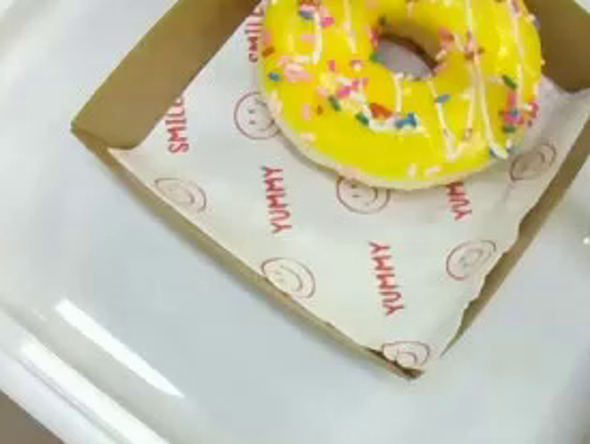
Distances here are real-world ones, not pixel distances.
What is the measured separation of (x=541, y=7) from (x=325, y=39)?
0.259ft

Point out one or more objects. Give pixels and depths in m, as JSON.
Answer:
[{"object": "yellow sprinkled donut", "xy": [400, 58], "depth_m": 0.253}]

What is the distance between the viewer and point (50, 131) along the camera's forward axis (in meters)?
0.245

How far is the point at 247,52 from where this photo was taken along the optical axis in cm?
25.7

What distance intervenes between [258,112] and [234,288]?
0.188 feet

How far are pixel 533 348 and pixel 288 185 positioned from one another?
93 millimetres

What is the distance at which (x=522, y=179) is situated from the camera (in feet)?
0.799

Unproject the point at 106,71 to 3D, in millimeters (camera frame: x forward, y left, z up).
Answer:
(252, 63, 51)

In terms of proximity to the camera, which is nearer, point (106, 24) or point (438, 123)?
point (438, 123)

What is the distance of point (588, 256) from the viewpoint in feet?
0.799

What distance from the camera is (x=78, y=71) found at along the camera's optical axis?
9.86 inches

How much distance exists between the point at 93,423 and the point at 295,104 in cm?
11.1

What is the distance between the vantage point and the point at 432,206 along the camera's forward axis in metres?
0.242

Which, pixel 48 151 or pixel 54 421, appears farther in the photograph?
pixel 48 151

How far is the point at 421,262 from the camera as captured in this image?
23.7 cm

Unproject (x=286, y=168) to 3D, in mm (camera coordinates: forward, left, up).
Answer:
(245, 3, 17)

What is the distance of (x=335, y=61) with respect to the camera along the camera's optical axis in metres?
0.233
